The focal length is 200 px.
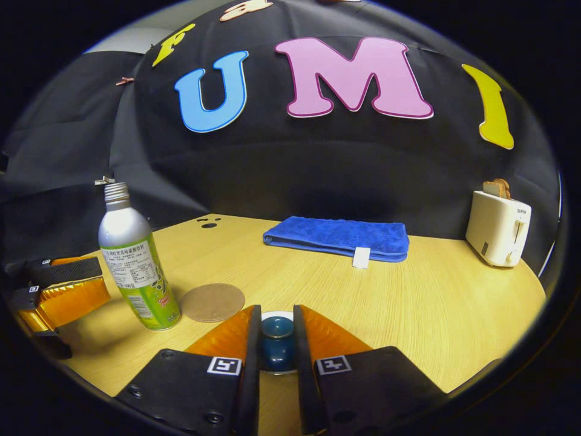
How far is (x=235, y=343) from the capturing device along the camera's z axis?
0.269 ft

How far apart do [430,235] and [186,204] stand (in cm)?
95.7

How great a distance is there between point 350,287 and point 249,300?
16.5cm

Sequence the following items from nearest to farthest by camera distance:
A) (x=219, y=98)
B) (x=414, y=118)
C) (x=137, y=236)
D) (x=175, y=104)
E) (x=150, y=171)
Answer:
1. (x=137, y=236)
2. (x=414, y=118)
3. (x=219, y=98)
4. (x=175, y=104)
5. (x=150, y=171)

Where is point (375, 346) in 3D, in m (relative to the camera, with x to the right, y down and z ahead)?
(0.102, 0.165, 0.162)

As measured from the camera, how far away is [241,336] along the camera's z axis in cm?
9.0

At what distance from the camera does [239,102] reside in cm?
50.0

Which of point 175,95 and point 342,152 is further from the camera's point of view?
point 175,95

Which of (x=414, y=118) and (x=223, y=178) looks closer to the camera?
(x=414, y=118)

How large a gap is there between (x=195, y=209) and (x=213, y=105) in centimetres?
50.8

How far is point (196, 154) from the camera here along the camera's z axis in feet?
2.175

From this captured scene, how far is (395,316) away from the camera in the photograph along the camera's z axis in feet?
0.683

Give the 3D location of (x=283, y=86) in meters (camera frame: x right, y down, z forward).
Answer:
(-0.011, -0.426, 0.434)

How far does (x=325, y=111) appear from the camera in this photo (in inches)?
17.14

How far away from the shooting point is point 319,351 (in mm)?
75

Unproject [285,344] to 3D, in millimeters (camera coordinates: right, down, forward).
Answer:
(-1, 86, 95)

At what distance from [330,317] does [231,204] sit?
24.10 inches

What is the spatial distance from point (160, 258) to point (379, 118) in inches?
26.58

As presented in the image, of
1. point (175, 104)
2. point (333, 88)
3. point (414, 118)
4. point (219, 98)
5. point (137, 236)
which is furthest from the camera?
point (175, 104)

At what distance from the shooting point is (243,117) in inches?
20.76

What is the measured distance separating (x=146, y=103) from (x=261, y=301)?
112.5 centimetres

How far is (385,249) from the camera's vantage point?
392 mm

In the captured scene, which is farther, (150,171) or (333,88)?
(150,171)
